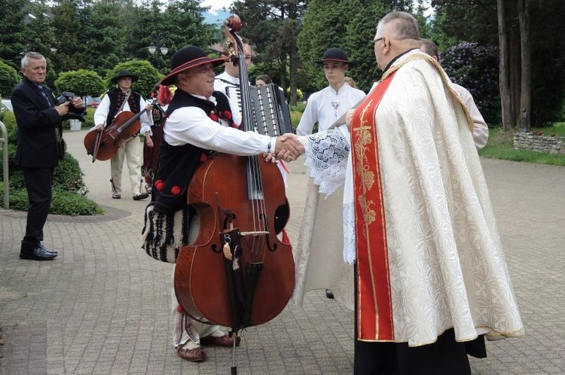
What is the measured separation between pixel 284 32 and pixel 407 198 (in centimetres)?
5214

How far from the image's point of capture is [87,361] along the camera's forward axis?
4727 mm

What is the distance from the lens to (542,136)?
21234 millimetres

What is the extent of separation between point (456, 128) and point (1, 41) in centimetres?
5152

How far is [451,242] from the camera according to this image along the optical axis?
3.71 meters

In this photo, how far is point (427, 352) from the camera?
3885 millimetres

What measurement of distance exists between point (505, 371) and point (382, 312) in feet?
3.91

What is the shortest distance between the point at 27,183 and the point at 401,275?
190 inches

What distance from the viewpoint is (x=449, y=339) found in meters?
3.94

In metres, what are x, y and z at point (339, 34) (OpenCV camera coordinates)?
(3.69, -9.94, 47.97)

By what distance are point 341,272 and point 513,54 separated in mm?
23471

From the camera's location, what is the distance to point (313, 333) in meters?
5.34

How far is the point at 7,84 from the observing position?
111 feet

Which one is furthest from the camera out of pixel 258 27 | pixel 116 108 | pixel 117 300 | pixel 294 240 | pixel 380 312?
pixel 258 27

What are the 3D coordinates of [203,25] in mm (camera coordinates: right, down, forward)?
(-6861, -14148, 64500)

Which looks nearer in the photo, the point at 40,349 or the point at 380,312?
the point at 380,312

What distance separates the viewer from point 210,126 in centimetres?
427

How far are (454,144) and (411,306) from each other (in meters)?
0.87

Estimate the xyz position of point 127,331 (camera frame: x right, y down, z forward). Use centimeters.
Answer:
(-112, 105, 537)

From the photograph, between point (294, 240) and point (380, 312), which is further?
point (294, 240)

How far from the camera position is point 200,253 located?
13.7 feet

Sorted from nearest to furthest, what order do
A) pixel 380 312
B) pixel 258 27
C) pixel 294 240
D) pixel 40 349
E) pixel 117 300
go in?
pixel 380 312 → pixel 40 349 → pixel 117 300 → pixel 294 240 → pixel 258 27
